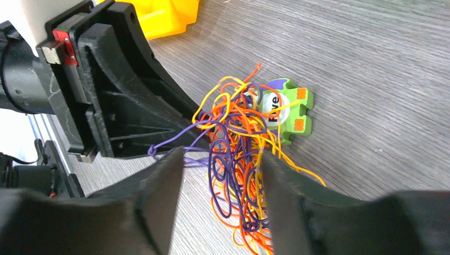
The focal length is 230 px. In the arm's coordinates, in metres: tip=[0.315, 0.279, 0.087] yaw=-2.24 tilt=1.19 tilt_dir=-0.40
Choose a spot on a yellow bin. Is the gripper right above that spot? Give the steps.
Yellow bin: pixel (164, 15)
Where the gripper would land: (247, 158)
Gap right in the image ≈ -0.096 m
Gap up in the image ≈ 0.164 m
Image right, in the arm's axes = (cos(yaw), sin(yaw)) = (cos(-2.24), sin(-2.24)) = (-0.620, -0.784)
Image up, in the arm's axes = (-sin(yaw), cos(yaw)) = (0.784, -0.620)
Move = gap right × image right + gap up × image up = -0.096 × (-0.620, -0.784) + 0.164 × (0.784, -0.620) = (0.188, -0.026) m
Goal = tip + move = (0.315, 0.279) + (0.188, -0.026) = (0.503, 0.253) m
Length of the move = √(0.188² + (-0.026)²) = 0.190 m
Lined up (within 0.02 m)? 0.190 ≥ 0.02, so no
